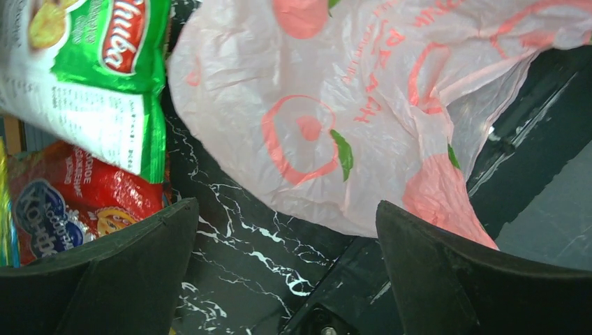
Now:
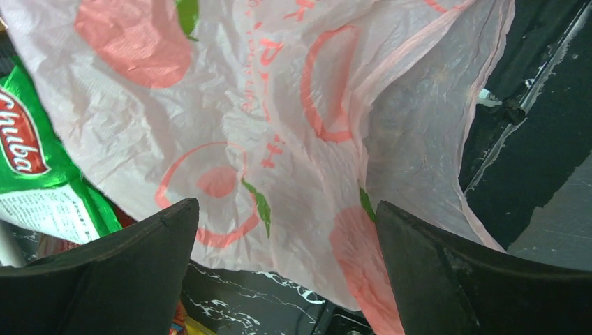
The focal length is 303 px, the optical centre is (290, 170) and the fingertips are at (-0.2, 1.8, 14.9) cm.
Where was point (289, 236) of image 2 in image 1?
[367, 180]
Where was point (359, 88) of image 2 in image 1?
[442, 91]
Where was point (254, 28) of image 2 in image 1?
[381, 22]
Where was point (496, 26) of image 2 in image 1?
[514, 81]
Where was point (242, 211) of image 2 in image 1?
[321, 157]
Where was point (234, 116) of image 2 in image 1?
[333, 83]
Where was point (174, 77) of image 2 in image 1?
[306, 34]
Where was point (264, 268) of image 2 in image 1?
[331, 207]
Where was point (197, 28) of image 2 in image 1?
[336, 7]
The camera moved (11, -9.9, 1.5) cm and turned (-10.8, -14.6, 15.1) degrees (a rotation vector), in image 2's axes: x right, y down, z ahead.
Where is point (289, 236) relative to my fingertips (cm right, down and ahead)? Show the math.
In image 1: (367, 180)
Lens distortion: small
Corrected for the turn = (367, 180) rotated by (10.8, 14.6, -15.1) degrees = (451, 87)
Parallax in x = 451 − 289 = 162 px
Pixels from centre = 451 − 290 = 161 px
Depth = (focal length × move right − pixels from centre × move ahead) ÷ parallax = (303 × 11 − 161 × 1.5) ÷ 162 = (3333 − 241.5) ÷ 162 = 3091.5 ÷ 162 = 19.1 cm
Right of the camera = (x − centre x) × depth ÷ focal length = (289 − 290) × 19.1 ÷ 303 = -0.1 cm
Down from the camera = (y − centre y) × depth ÷ focal length = (236 − 170) × 19.1 ÷ 303 = 4.2 cm
From the fingertips = (right, down, depth) − fingertips = (-0.1, 4.2, 19.1) − (-0.2, 1.8, 14.9) = (0.1, 2.4, 4.2) cm
Between the fingers? no
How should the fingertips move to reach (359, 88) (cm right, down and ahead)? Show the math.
In image 1: (442, 91)
Lens distortion: small
Corrected for the turn = (442, 91) rotated by (10.8, 14.6, -15.1) degrees = (532, -57)
Parallax in x = 532 − 359 = 173 px
Pixels from centre = 532 − 290 = 242 px
Depth = (focal length × move right − pixels from centre × move ahead) ÷ parallax = (303 × 11 − 242 × 1.5) ÷ 173 = (3333 − 363) ÷ 173 = 2970 ÷ 173 = 17.2 cm
Right of the camera = (x − centre x) × depth ÷ focal length = (359 − 290) × 17.2 ÷ 303 = 3.9 cm
Down from the camera = (y − centre y) × depth ÷ focal length = (88 − 170) × 17.2 ÷ 303 = -4.7 cm
From the fingertips = (right, down, depth) − fingertips = (3.9, -4.7, 17.2) − (-0.2, 1.8, 14.9) = (4.1, -6.5, 2.3) cm
Between the fingers? no
